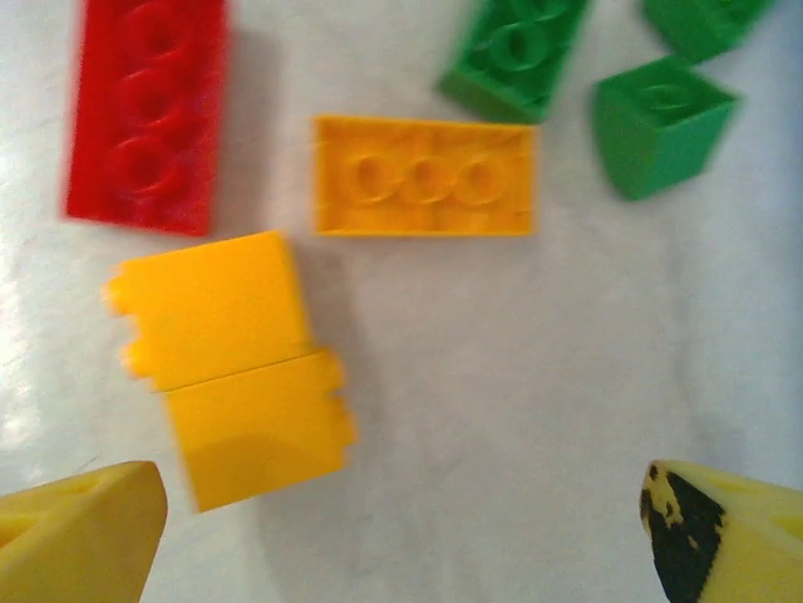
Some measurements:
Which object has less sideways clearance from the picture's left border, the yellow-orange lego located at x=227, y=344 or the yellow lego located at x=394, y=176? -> The yellow-orange lego.
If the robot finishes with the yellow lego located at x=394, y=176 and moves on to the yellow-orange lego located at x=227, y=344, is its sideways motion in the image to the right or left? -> Left.
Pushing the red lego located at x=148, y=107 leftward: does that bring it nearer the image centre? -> No.
